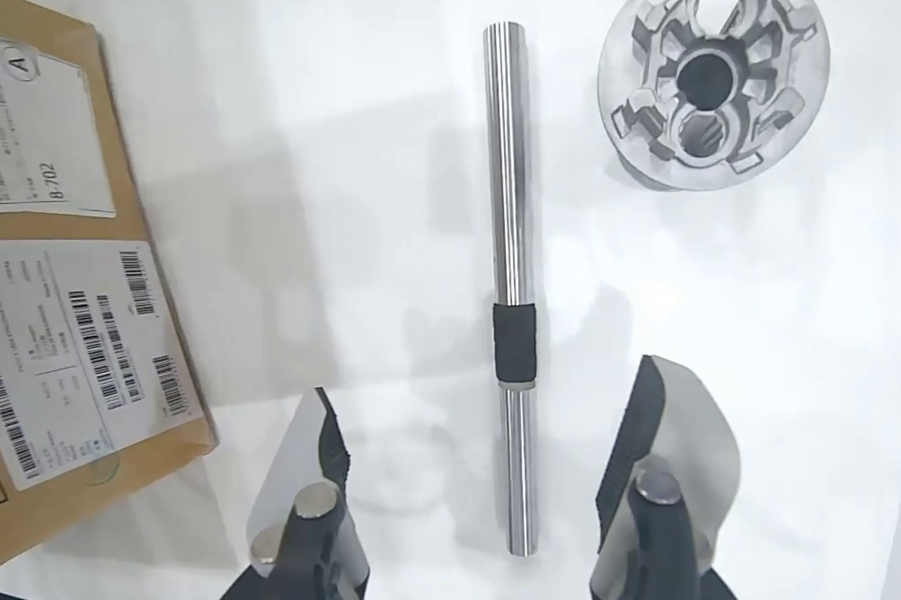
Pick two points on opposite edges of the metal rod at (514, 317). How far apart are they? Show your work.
Physical size ≈ 22.7 cm
Edge pixels: (504, 22), (523, 556)
Apparent size = √((523 - 504)² + (556 - 22)²) = 534 px
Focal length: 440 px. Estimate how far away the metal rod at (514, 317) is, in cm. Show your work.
Depth = focal length · physical size / apparent size = 440 · 22.7 / 534 = 18.7 cm
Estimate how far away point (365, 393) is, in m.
0.229
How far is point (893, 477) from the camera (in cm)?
18.2
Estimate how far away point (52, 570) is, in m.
0.346
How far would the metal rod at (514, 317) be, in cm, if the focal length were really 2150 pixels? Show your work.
Depth = focal length · physical size / apparent size = 2150 · 22.7 / 534 = 91.4 cm
